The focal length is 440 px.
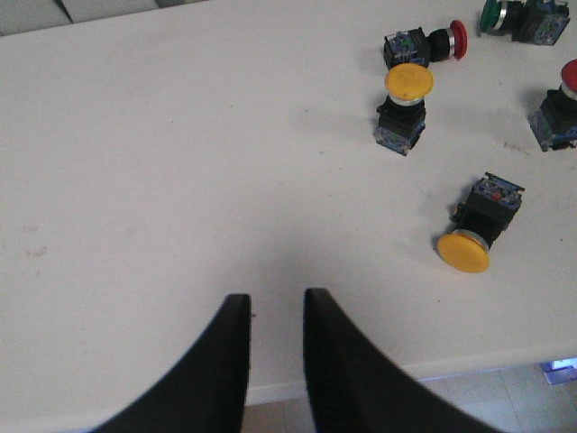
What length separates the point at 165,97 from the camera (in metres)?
0.476

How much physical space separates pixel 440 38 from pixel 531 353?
11.84 inches

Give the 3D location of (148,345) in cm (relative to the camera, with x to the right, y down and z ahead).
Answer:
(-10.7, 11.3, 33.7)

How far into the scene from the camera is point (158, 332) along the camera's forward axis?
0.342 m

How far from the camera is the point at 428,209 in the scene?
0.378 meters

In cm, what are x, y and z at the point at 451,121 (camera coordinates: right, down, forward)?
(15.6, -7.2, 42.7)

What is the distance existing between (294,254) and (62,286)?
194 millimetres

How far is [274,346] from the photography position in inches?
12.92

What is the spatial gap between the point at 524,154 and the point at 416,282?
162mm

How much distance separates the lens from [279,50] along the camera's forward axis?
49.9cm

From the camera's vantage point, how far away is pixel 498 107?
0.430 meters

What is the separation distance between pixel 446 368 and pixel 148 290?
0.234m

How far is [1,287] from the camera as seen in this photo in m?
0.375

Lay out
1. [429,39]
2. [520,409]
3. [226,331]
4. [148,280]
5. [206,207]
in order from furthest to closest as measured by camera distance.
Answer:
[520,409], [429,39], [206,207], [148,280], [226,331]

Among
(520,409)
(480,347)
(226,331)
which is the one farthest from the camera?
(520,409)

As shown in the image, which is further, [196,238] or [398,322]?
[196,238]

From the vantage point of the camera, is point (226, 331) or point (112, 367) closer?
point (226, 331)

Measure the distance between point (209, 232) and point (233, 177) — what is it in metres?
0.060

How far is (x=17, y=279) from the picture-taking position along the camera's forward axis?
0.377 metres

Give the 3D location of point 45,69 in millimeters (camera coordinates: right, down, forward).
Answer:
(-283, -148, 518)

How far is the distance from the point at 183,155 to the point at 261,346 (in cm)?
20.1

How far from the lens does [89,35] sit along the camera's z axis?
0.542 meters

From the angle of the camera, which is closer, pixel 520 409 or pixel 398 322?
pixel 398 322
